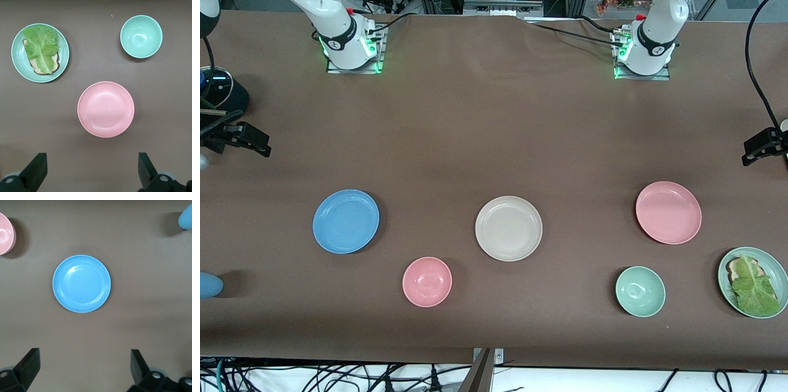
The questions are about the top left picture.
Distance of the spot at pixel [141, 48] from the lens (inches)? 20.8
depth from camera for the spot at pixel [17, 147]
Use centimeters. 59.2
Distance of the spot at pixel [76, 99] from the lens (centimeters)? 56.7
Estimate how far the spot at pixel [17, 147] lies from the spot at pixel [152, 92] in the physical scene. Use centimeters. 54.1
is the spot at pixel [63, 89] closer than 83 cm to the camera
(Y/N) Y
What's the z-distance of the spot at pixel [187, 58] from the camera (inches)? 20.9
